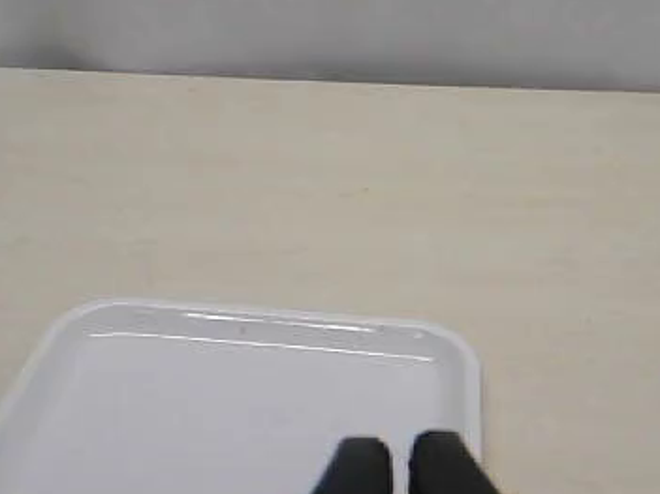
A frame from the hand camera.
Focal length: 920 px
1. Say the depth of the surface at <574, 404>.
Roughly 0.379 m.
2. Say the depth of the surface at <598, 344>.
Roughly 0.413 m.
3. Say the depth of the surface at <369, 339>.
Roughly 0.405 m.
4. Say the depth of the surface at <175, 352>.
Roughly 0.408 m.
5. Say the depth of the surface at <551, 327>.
Roughly 0.423 m.
